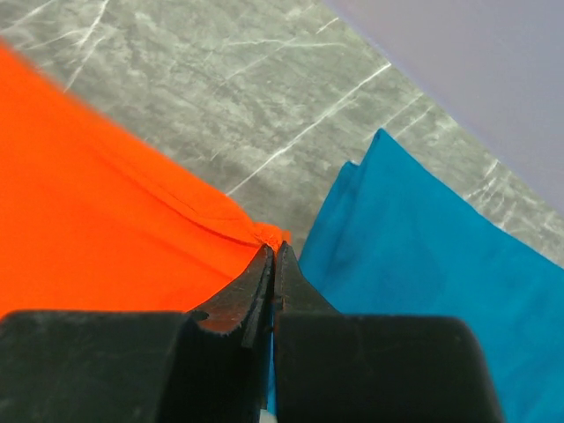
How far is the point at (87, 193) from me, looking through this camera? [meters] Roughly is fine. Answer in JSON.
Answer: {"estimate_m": 0.20}
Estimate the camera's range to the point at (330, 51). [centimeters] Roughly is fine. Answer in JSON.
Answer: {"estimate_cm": 33}
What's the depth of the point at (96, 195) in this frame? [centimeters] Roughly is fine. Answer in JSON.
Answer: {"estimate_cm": 20}
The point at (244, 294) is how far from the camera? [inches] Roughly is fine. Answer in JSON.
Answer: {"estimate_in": 4}
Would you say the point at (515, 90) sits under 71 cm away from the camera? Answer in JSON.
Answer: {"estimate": true}
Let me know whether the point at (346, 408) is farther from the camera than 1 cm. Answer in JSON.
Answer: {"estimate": true}
